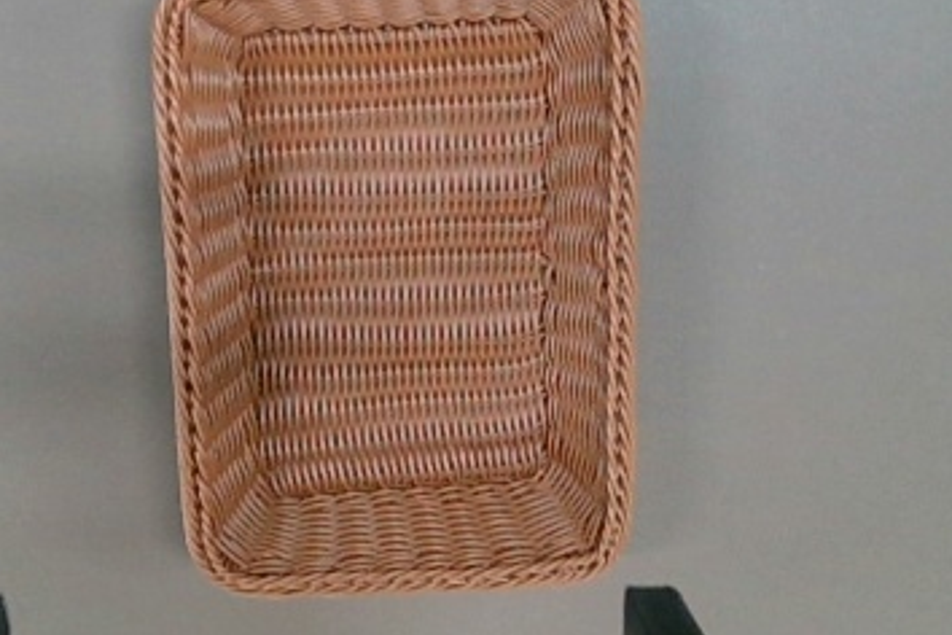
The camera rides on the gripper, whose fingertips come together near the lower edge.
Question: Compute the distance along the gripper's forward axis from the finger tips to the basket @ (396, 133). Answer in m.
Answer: 0.436

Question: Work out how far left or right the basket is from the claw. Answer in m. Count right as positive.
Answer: +0.020

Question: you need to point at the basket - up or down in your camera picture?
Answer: up

